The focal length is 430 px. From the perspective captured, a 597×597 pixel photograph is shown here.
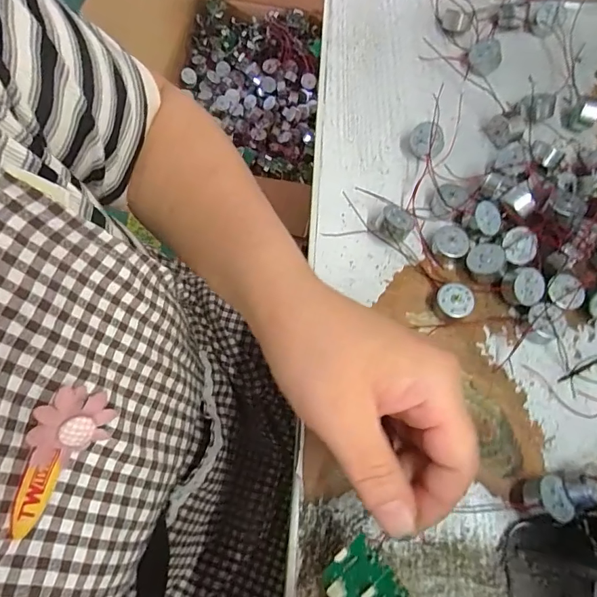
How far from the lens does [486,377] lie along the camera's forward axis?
0.269m

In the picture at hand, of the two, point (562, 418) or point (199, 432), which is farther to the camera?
point (199, 432)

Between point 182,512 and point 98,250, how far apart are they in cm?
24.2

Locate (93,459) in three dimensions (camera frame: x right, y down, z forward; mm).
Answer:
(-98, 78, 206)

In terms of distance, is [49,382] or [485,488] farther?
[485,488]

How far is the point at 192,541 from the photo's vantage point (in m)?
0.370

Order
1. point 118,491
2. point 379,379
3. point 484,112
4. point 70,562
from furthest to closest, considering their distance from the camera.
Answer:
1. point 484,112
2. point 118,491
3. point 70,562
4. point 379,379

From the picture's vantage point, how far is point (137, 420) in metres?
0.224

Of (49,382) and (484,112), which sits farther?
(484,112)

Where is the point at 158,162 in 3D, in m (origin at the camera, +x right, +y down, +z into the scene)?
(-0.088, -0.085, 0.272)

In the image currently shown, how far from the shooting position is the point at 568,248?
272 millimetres

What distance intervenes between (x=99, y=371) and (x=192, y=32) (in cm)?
73.5

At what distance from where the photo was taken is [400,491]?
17.3cm

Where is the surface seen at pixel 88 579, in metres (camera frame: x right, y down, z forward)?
(-0.097, 0.129, 0.197)

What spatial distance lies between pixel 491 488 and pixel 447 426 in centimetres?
11.1

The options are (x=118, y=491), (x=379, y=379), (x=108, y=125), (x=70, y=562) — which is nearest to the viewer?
(x=379, y=379)

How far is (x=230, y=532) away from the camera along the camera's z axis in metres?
0.421

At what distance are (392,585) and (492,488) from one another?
8.9 cm

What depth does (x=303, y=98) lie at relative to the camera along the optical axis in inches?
28.41

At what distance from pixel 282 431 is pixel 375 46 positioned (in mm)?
367

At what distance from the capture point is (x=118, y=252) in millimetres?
206

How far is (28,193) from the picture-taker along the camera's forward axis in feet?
0.549

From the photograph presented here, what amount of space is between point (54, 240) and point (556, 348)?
28.7cm
